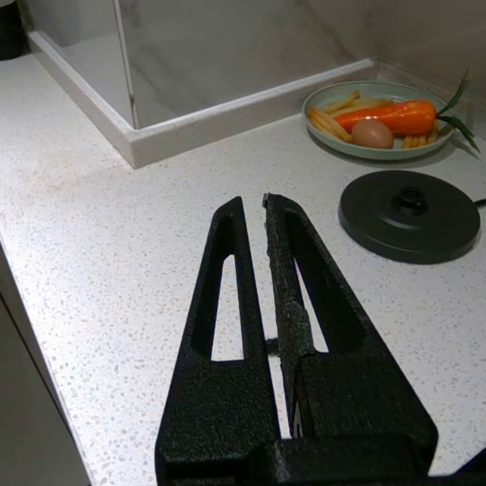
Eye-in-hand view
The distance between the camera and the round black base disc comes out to 18.7 inches.
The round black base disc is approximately 5.2 inches in width.
